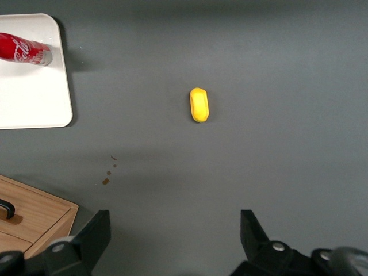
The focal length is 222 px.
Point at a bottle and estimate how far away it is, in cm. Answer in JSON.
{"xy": [25, 50], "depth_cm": 44.8}
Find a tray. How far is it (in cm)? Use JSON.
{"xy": [29, 98], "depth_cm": 55.9}
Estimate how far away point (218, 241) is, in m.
0.650
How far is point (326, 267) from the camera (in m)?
0.084
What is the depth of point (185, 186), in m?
0.611
